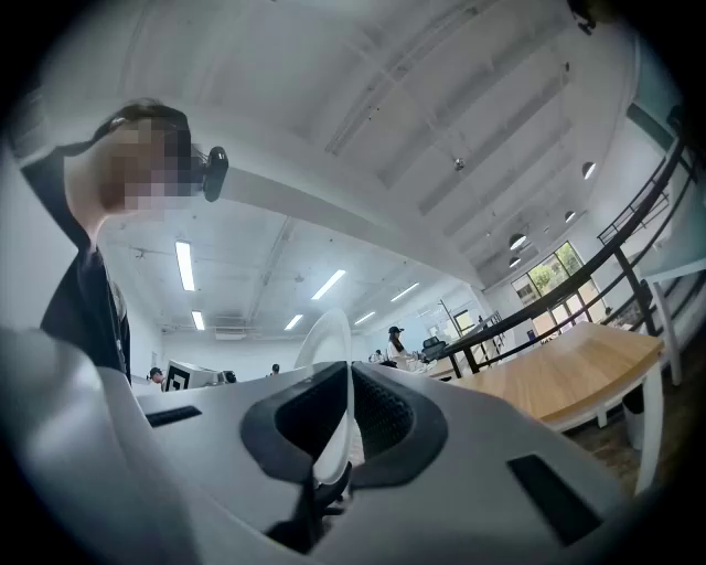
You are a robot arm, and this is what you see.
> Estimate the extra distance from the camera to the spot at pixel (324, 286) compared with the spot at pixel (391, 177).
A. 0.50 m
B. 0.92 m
B
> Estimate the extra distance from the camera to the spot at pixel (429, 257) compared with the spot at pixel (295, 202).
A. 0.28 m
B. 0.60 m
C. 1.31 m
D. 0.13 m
C
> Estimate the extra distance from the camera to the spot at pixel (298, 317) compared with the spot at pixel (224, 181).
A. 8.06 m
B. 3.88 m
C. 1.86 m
B
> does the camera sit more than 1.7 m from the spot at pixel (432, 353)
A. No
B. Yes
B
